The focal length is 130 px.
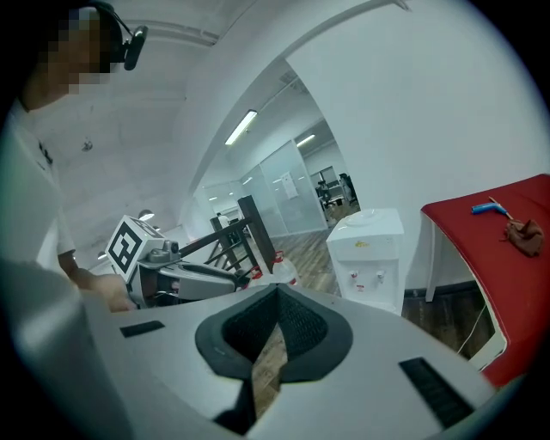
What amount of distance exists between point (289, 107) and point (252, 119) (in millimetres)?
915

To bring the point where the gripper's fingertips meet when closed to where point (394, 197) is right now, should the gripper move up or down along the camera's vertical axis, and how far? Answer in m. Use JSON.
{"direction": "up", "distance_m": 0.205}

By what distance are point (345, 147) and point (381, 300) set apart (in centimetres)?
88.5

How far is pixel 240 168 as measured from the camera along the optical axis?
13.253ft

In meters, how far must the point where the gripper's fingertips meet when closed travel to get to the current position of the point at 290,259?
2.339

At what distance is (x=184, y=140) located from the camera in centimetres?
193.9

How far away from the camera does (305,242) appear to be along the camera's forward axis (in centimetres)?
286.2

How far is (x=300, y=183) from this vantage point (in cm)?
319.3

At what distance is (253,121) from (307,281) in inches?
149.37

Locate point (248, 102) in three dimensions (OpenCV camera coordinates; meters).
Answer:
(-0.297, -1.267, 1.070)

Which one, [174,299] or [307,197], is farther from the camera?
[307,197]

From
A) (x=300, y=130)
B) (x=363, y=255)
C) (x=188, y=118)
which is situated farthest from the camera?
(x=300, y=130)

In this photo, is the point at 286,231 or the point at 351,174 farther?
the point at 286,231

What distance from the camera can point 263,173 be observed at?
12.180 ft

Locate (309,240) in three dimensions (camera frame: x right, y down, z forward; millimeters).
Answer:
(758, 415, 2915)

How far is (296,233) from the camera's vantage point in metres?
3.775

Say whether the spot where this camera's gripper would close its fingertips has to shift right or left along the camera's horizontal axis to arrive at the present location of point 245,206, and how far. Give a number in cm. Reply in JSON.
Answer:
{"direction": "left", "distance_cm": 38.8}

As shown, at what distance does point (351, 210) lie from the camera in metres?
3.710

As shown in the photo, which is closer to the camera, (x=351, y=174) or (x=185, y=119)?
(x=351, y=174)

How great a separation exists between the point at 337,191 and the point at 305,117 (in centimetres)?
343.6

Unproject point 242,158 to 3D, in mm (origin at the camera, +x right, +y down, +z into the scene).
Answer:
(-1080, -2021, 3801)

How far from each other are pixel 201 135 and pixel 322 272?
2599mm

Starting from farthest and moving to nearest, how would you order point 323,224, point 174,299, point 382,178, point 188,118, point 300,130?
point 323,224, point 300,130, point 188,118, point 382,178, point 174,299

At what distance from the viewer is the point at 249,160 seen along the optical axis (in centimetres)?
370.3

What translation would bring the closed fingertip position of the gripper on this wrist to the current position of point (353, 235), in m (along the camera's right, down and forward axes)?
(0.295, -0.002, 0.337)

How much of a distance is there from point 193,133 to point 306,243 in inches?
118.80

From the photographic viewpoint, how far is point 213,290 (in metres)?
0.157
